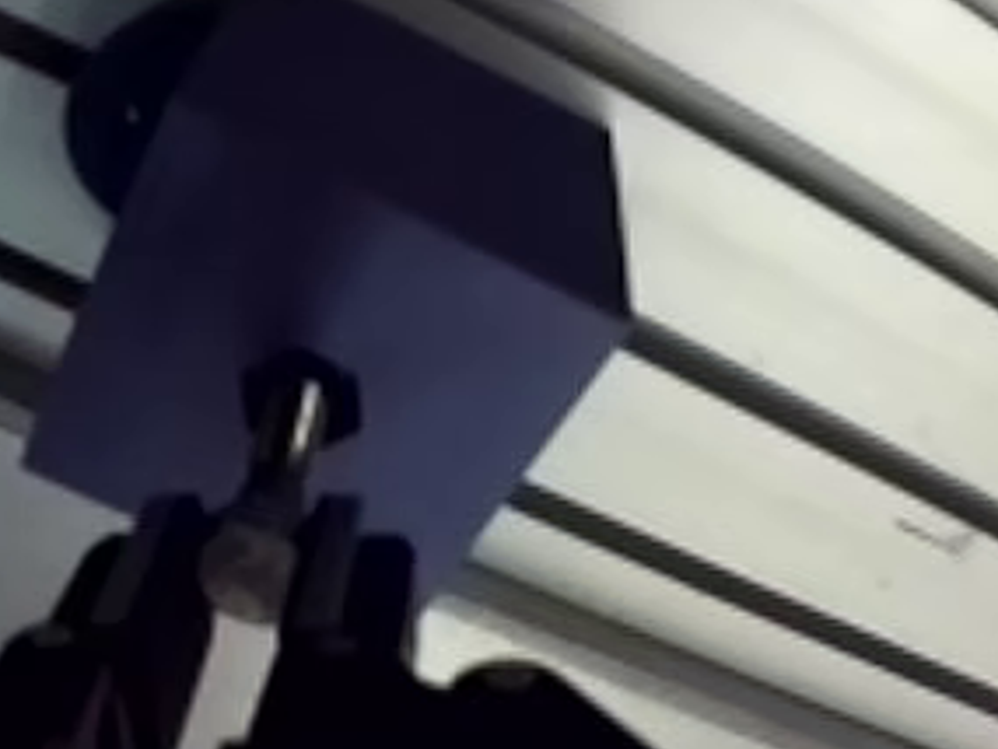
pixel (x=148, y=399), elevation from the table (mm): 71
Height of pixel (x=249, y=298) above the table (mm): 70
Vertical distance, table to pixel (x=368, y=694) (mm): 150
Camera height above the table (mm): 238
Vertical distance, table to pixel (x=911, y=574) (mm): 0
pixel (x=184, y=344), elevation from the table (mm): 70
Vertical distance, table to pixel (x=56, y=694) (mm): 155
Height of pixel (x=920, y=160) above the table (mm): 0
